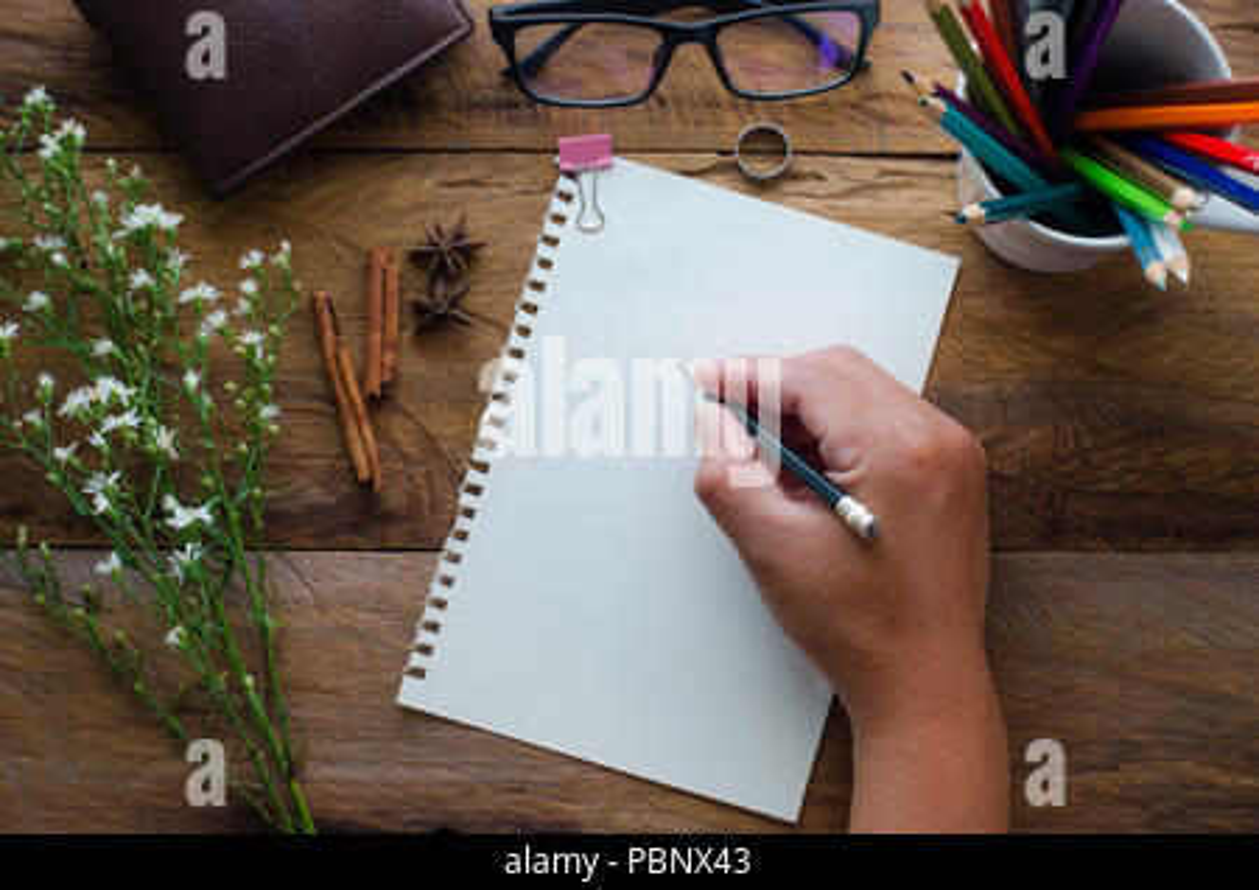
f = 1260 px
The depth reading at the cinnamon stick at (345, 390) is 45 centimetres.
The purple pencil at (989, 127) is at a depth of 39 centimetres.
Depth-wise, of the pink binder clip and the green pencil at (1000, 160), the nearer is the green pencil.
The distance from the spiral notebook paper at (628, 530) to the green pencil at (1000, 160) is 17 centimetres.
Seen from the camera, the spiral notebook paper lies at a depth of 45 centimetres.
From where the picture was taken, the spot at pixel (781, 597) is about 41 centimetres away.
